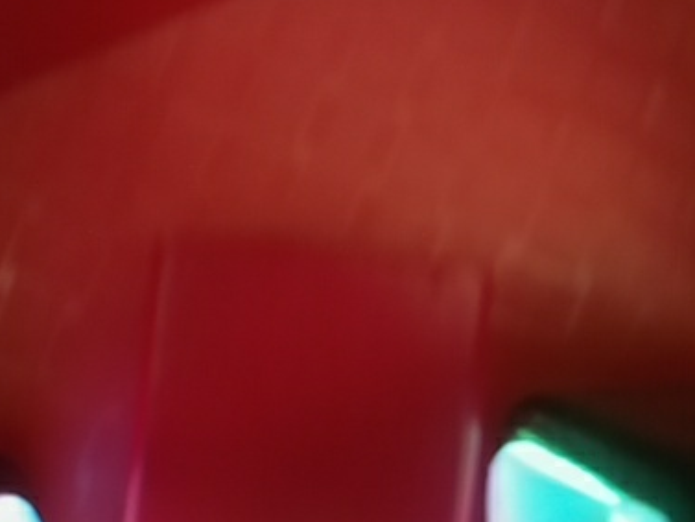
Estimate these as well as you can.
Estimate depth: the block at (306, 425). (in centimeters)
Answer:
Around 6.2 cm.
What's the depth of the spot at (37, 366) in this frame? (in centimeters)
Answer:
It's about 5.7 cm away.
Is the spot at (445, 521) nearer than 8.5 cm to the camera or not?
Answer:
Yes
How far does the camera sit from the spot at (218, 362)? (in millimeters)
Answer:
60 mm.
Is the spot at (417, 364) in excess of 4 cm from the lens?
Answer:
Yes
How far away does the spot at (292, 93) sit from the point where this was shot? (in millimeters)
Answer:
Approximately 62 mm.
